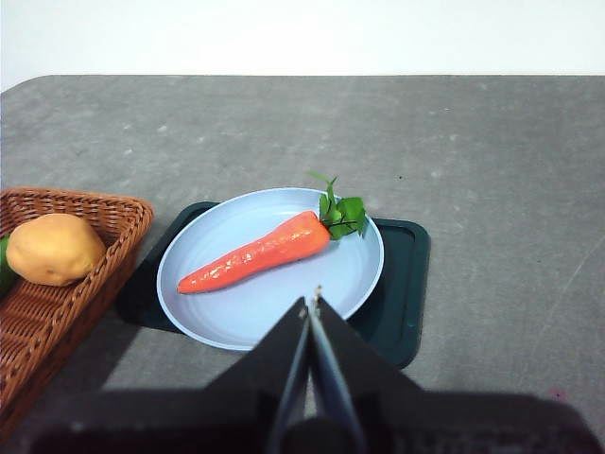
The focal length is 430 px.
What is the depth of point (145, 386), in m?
0.323
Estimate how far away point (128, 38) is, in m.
0.784
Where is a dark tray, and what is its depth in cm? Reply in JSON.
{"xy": [402, 312], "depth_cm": 34.4}
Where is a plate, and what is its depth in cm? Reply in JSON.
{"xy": [236, 317], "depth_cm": 35.4}
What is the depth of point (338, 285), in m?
0.368
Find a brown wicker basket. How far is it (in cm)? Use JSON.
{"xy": [38, 350], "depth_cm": 28.1}
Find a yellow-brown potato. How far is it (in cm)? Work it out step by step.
Location: (55, 248)
Edge pixels: (39, 216), (70, 284)
Size in pixels = √((70 - 39)² + (284 - 216)²) = 75 px
Real size ≈ 6.5 cm
Distance from the camera = focal length × real size / size in pixels = 430 × 6.5 / 75 = 37.3 cm
